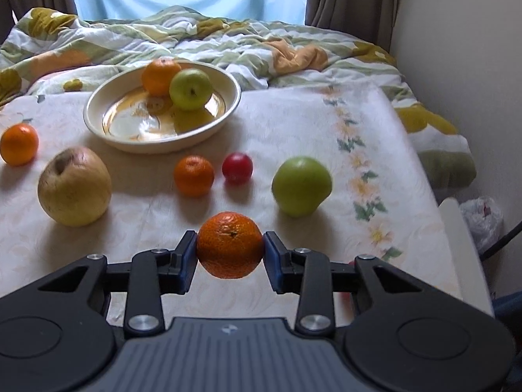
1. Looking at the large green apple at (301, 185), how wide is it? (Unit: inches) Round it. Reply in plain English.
The real width of the large green apple at (301, 185) is roughly 2 inches.
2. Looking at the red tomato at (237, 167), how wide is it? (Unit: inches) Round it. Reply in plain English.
The real width of the red tomato at (237, 167) is roughly 1 inch.
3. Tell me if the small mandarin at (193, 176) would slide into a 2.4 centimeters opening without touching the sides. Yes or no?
no
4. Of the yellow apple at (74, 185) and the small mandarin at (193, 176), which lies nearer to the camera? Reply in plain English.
Between the yellow apple at (74, 185) and the small mandarin at (193, 176), the one closer to the camera is the yellow apple.
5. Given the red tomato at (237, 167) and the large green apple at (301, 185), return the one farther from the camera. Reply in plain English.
Ranking the red tomato at (237, 167) and the large green apple at (301, 185) by depth, the farther comes out as the red tomato.
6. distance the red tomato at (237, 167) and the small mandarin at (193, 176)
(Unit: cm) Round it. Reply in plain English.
The straight-line distance between the red tomato at (237, 167) and the small mandarin at (193, 176) is 4 centimeters.
